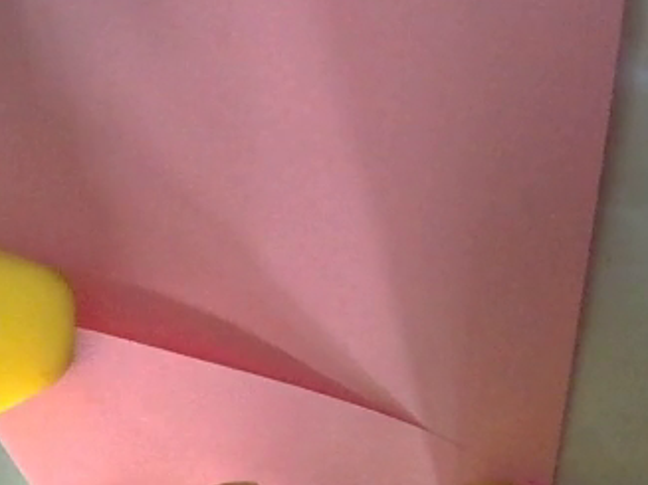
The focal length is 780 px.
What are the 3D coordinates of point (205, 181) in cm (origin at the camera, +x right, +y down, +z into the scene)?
(-1.7, -0.9, 11.2)

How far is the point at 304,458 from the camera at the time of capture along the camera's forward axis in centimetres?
10.9

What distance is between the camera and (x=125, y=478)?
0.132 metres

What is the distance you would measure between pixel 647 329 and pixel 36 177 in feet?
0.329

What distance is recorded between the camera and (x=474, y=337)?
0.298ft

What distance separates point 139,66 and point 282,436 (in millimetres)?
58

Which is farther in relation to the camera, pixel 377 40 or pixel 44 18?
pixel 44 18

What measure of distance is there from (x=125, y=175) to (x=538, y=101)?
0.066 m

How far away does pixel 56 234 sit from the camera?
13.3cm

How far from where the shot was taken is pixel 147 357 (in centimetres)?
12.5

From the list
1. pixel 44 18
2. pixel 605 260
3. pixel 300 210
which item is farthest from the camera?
pixel 44 18

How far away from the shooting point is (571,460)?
8.6 centimetres

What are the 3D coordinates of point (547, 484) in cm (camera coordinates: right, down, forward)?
(2.6, 2.8, 8.8)

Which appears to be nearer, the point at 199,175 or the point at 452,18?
the point at 452,18

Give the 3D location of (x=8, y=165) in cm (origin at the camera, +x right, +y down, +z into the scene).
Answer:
(-5.5, -1.3, 13.7)

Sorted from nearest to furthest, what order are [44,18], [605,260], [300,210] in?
[605,260]
[300,210]
[44,18]

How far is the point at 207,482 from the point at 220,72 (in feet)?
0.203

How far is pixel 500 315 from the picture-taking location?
0.290 ft

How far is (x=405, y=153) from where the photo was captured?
9.2 cm

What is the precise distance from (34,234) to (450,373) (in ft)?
0.259

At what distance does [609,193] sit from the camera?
0.079 m

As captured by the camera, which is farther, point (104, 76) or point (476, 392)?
point (104, 76)
